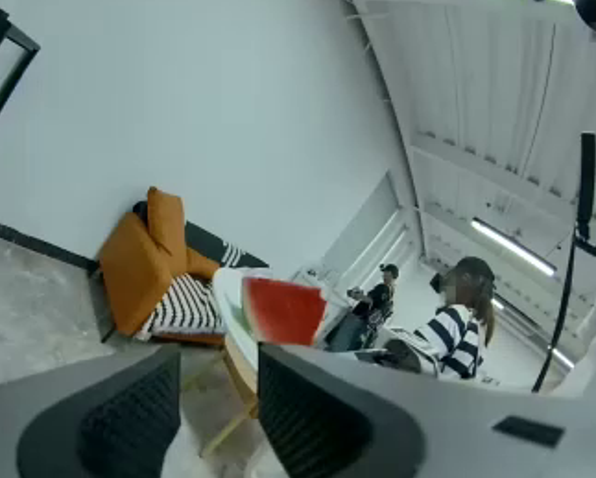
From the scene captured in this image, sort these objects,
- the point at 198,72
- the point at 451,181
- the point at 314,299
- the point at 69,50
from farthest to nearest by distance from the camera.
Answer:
the point at 451,181 > the point at 198,72 > the point at 69,50 > the point at 314,299

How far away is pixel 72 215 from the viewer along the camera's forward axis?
123.8cm

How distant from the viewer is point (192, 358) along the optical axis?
1.576 meters

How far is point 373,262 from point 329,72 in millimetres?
3193

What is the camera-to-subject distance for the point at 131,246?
1333mm

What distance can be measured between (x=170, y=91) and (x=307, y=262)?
2.334 m

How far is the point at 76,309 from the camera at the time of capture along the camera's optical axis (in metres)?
1.188

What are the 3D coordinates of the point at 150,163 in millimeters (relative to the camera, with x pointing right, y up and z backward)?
(-836, 436, -1405)

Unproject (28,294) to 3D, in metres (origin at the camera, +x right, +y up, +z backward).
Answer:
(-1.292, -0.319, -0.960)

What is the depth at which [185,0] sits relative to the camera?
3.388 ft

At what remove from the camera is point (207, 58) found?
128.7 centimetres

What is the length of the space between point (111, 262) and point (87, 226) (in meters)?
0.275

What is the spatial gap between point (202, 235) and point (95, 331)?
0.949m

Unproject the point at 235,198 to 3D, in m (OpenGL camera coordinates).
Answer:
(-0.451, 0.296, -1.982)

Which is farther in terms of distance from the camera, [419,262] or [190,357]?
[419,262]

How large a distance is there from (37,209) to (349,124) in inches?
96.31

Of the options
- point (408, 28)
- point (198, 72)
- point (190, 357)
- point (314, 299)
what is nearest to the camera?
point (314, 299)

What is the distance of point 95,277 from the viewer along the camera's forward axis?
149.9cm

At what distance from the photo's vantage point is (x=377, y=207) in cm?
362.3

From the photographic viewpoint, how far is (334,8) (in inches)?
64.73

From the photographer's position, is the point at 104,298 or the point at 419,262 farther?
the point at 419,262

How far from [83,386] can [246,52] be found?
1.788 metres

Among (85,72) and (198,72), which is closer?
(85,72)
